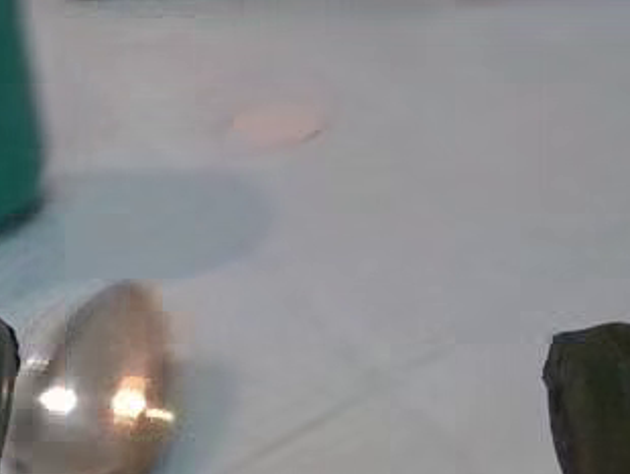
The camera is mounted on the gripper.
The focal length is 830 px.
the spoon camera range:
187 mm.
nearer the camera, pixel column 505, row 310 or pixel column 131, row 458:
Pixel column 131, row 458.
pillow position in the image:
Can't see any pillow.
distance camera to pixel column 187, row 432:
199 mm.
